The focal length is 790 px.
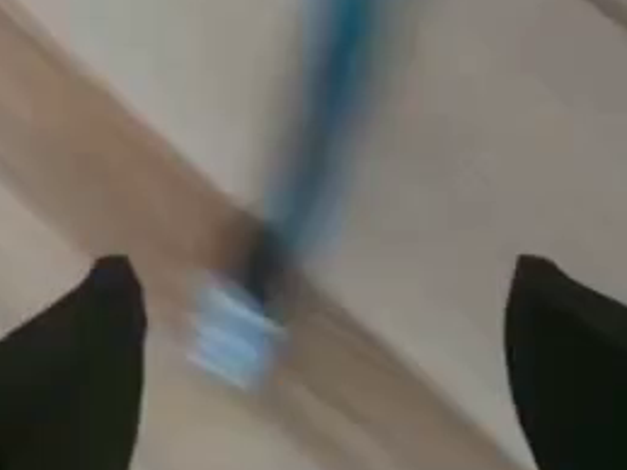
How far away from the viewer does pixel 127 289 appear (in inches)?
3.55

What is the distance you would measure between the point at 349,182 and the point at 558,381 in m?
0.06

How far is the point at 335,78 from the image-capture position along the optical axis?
0.459 ft

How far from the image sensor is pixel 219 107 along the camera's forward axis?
0.15 m

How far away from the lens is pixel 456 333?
5.71 inches

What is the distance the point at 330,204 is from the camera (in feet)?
0.48

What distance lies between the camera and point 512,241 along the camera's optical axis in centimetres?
13.8

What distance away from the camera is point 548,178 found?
13.4cm

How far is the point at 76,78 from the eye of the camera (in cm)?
15.5

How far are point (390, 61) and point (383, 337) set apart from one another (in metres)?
0.05

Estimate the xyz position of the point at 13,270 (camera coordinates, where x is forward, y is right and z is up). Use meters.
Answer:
(0.171, -0.067, -0.008)

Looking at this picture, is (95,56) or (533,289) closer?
(533,289)

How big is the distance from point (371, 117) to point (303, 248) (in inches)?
1.11

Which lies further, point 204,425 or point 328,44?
point 204,425

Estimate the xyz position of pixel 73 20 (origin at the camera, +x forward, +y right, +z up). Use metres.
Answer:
(0.152, -0.049, 0.043)

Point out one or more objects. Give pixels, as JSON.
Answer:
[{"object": "blurred bluish cable", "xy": [335, 15]}]

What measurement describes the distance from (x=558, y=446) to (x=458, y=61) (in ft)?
0.22
